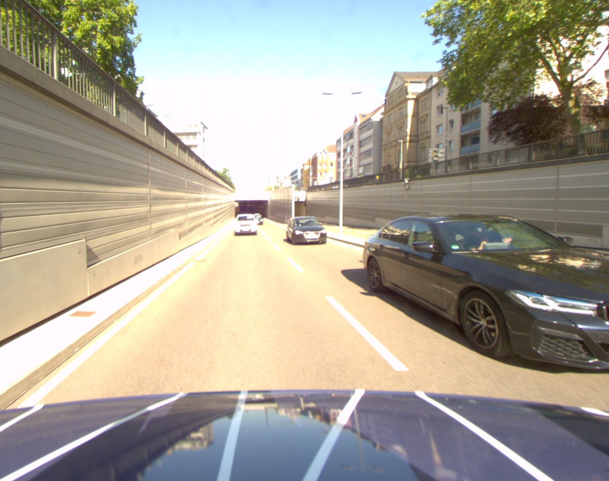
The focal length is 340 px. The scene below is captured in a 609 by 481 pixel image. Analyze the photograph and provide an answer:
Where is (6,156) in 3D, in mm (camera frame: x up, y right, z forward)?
(969, -3461, 3359)

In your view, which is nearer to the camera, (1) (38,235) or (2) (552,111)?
(1) (38,235)

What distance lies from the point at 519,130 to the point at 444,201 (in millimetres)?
12205

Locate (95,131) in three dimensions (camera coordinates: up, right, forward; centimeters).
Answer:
(196, -377, 547)

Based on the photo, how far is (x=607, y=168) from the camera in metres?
15.5

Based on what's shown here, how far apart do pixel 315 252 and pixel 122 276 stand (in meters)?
9.07

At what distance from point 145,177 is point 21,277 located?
18.1 ft

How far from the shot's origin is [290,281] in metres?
8.55

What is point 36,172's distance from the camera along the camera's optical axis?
3.91 metres

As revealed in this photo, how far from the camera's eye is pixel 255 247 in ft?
58.9

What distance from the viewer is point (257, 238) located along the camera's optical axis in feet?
77.4

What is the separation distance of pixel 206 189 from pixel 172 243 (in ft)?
36.4

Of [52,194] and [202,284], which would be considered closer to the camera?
[52,194]

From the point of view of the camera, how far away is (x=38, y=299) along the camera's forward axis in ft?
13.0

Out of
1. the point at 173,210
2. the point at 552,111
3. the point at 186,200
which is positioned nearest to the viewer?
the point at 173,210

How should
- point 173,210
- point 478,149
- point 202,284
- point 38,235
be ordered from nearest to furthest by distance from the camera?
point 38,235, point 202,284, point 173,210, point 478,149

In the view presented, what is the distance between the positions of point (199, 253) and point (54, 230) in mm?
9923

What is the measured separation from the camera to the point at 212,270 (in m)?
10.4

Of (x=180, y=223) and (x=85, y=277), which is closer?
(x=85, y=277)

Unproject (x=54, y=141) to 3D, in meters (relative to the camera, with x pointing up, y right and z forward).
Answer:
(1.42, -3.62, 4.30)

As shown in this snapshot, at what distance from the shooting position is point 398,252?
18.9 feet

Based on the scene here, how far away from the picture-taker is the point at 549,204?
717 inches

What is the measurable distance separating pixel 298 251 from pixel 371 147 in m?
65.8
